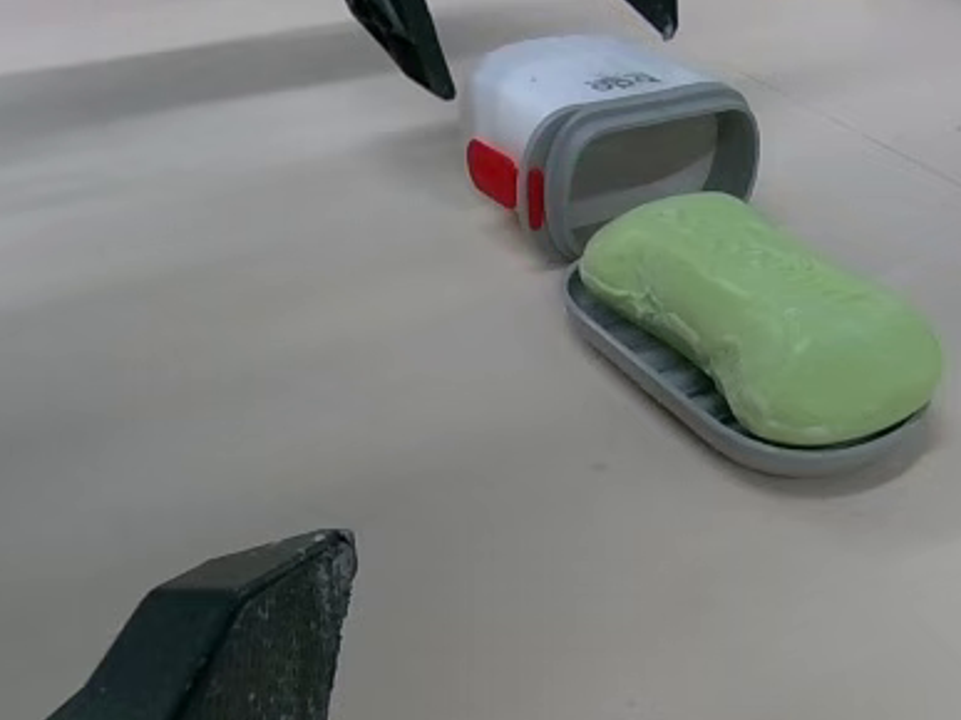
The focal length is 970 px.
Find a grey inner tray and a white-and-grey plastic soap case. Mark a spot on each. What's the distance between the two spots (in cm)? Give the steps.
Grey inner tray: pixel (651, 366), depth ≈ 22.3 cm
White-and-grey plastic soap case: pixel (592, 127), depth ≈ 24.7 cm
Offset across the image ≈ 6.6 cm
Depth offset = 24.7 - 22.3 = 2.4 cm
Total distance = √(offset across the image² + depth offset²) = √(6.6² + 2.4²) = 7.0 cm
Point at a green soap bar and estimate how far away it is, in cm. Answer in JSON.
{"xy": [818, 358], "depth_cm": 19.2}
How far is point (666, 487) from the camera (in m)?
0.20
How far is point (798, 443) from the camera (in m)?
0.20
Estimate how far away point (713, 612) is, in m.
0.17
